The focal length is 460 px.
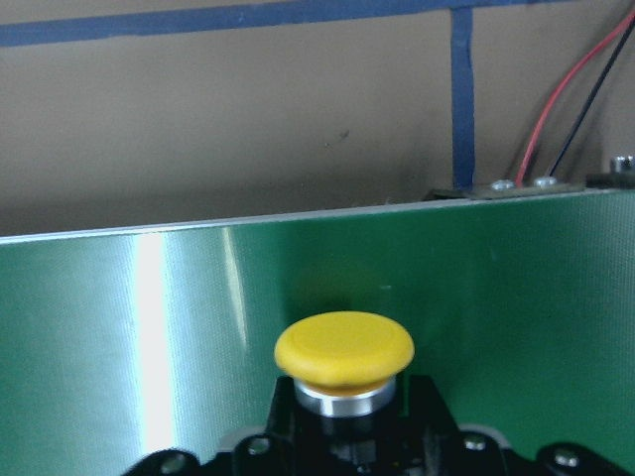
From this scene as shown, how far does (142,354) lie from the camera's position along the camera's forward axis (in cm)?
16.4

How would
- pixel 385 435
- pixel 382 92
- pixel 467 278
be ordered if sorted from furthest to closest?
1. pixel 382 92
2. pixel 467 278
3. pixel 385 435

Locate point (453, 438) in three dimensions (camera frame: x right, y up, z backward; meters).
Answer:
(0.034, -0.050, -0.115)

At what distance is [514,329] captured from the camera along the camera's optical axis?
0.157 metres

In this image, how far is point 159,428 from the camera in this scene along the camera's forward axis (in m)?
0.168

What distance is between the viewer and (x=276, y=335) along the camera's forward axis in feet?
0.530

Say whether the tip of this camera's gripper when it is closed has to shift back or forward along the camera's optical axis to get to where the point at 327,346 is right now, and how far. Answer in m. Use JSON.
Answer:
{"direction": "back", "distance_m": 0.022}

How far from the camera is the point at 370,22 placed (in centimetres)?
21.3

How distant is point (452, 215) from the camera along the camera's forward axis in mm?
150

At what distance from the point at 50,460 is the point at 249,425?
0.078 meters

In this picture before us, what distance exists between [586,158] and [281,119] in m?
0.145

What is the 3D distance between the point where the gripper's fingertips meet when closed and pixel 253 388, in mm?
36

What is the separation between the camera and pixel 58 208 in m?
0.229

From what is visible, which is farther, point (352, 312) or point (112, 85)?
point (112, 85)

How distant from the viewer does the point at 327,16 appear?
8.41 inches

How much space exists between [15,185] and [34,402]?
11.4 cm

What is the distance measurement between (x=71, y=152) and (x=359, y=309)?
16.5 cm

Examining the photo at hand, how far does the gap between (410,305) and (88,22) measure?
198mm

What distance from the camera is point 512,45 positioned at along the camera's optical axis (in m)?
0.212

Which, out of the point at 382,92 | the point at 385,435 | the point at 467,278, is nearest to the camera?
the point at 385,435

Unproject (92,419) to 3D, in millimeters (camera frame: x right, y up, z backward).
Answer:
(-83, -67, -169)

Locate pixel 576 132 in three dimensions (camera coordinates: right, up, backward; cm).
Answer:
(12.1, 5.0, -21.6)

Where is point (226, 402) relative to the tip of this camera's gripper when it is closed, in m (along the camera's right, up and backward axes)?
(-0.045, -0.001, -0.005)

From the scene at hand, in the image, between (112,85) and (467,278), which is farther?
(112,85)

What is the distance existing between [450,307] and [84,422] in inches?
5.47

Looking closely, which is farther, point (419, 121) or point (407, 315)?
point (419, 121)

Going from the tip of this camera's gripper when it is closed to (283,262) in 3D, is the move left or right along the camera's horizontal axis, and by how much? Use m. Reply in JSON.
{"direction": "left", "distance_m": 0.024}
